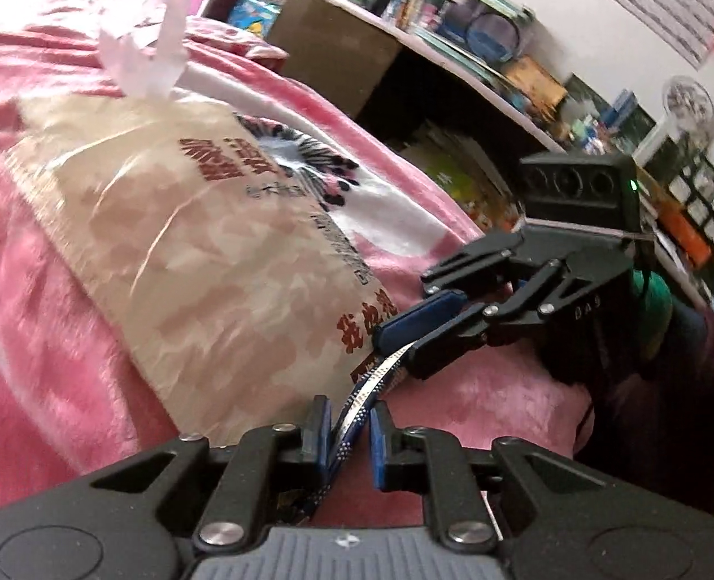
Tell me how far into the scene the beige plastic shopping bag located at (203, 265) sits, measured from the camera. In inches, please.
6.1 in.
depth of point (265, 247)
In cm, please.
18.7 cm.
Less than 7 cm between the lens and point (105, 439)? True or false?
False.
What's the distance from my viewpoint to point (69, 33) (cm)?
25.5 cm.
